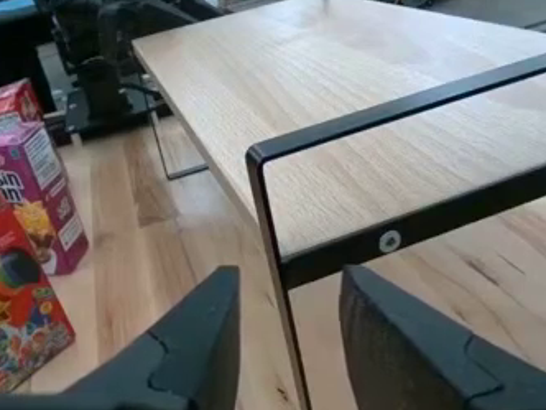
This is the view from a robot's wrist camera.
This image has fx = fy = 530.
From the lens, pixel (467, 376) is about 6.6 cm away.
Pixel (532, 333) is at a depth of 31.1 cm.
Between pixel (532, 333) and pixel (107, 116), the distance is 59.7 cm.
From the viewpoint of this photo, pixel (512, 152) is 18.9 cm away.
